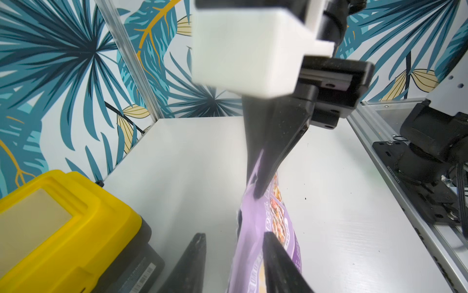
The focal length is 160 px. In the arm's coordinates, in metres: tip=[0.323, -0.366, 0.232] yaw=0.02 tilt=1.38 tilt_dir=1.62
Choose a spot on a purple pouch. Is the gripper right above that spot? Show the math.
Purple pouch: pixel (272, 211)
Going straight down, the gripper lands at: (236, 246)
Gap right in the picture ≈ 0.030 m
Gap up in the picture ≈ 0.042 m
Picture right, in the arm's axes = (cos(yaw), sin(yaw)) = (cos(0.02), sin(0.02)) = (1.000, 0.020)
Picture up, in the arm's axes = (-sin(yaw), cos(yaw)) = (-0.020, 1.000)
Move = gap right * picture right + gap up * picture up = 0.030 * (1.000, 0.020) + 0.042 * (-0.020, 1.000) = (0.029, 0.043) m
New position = tip + move = (0.323, -0.366) + (0.029, 0.043) = (0.352, -0.323) m
Distance to move = sqrt(0.029^2 + 0.043^2) = 0.052 m
Lined up (within 0.02 m)? 0.052 >= 0.02, so no
